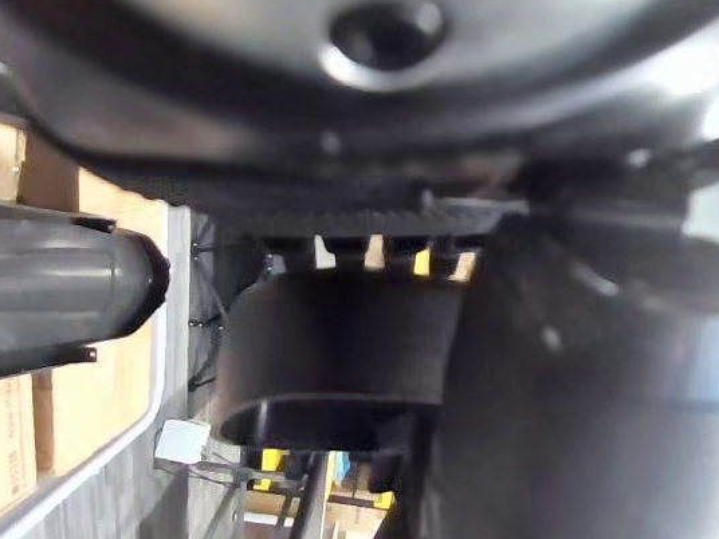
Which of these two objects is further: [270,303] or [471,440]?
[270,303]

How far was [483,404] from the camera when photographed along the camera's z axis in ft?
0.189

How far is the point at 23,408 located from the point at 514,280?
0.489m

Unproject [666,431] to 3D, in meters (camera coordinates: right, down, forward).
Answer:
(0.035, 0.018, 0.042)

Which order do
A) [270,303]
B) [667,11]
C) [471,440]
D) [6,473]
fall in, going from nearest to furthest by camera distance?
[667,11] → [471,440] → [270,303] → [6,473]

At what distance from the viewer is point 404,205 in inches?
2.46

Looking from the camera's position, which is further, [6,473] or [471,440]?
[6,473]

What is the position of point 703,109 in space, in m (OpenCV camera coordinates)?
(0.038, -0.018, 0.044)

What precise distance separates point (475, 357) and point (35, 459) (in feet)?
1.700

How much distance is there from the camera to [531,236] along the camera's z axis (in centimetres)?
5.3

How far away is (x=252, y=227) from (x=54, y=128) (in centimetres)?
3.1

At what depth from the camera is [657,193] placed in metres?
0.049

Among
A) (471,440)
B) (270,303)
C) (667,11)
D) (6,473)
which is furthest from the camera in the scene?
(6,473)

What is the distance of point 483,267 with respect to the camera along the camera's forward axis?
0.198 feet

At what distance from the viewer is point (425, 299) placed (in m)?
0.099

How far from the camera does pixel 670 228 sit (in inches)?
1.91

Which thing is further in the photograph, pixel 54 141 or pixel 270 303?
pixel 270 303

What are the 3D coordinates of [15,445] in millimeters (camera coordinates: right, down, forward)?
(-324, 167, 377)

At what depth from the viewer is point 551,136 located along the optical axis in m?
0.047

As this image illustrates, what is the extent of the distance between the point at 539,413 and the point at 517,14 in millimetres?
45

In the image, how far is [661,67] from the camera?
4.1 cm

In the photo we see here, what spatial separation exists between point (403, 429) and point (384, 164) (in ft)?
0.225
